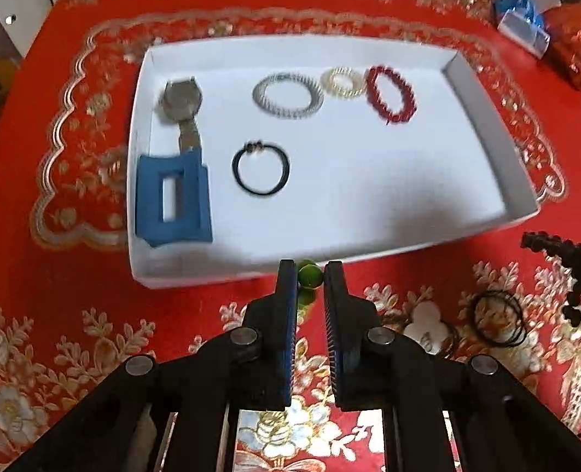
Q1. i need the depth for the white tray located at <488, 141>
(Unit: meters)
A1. Approx. 0.302 m

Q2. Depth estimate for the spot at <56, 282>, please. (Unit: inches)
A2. Approx. 8.3 in

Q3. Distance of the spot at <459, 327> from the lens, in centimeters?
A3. Approx. 24.1 cm

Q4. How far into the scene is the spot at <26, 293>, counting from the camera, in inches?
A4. Approx. 8.0 in

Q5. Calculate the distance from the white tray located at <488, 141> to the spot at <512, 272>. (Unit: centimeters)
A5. Approx. 14.1 cm

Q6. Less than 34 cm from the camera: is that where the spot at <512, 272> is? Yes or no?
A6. Yes

